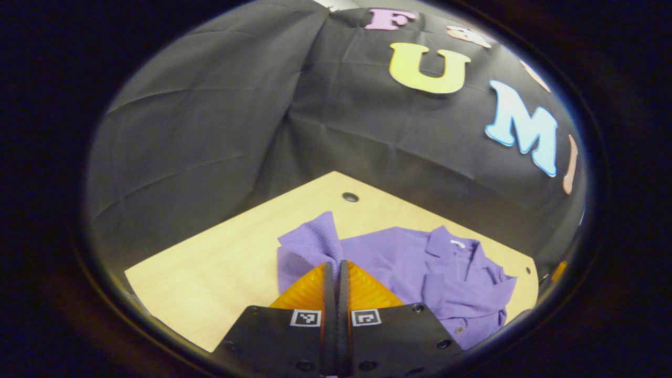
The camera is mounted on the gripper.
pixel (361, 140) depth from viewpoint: 0.706 meters.
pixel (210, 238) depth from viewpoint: 0.267 meters.
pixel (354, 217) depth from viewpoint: 0.471 meters.
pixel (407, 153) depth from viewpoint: 0.611 meters.
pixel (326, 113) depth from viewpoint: 0.760 meters.
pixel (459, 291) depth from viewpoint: 0.224 meters.
